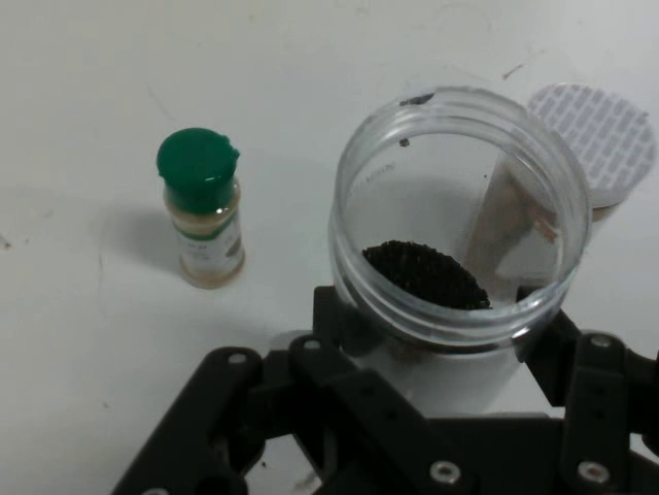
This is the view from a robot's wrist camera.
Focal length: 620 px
| breadth of the small green-capped spice bottle | 1.3 in |
| the small green-capped spice bottle distance from lens | 11.4 in |
